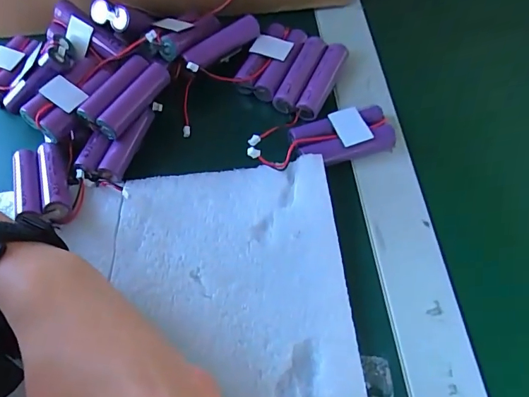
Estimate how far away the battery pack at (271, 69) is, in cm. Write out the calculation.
Opposite edges: (298, 28), (258, 99)
Physical size ≈ 6.5 cm
Size in pixels = √((298 - 258)² + (99 - 28)²) = 81 px
Focal length ≈ 420 px
Distance from the camera = focal length · physical size / size in pixels = 420 · 6.5 / 81 = 33.7 cm
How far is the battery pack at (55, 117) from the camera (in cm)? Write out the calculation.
Opposite edges: (94, 56), (40, 131)
Physical size ≈ 6.9 cm
Size in pixels = √((94 - 40)² + (131 - 56)²) = 92 px
Distance from the camera = focal length · physical size / size in pixels = 420 · 6.9 / 92 = 31.5 cm
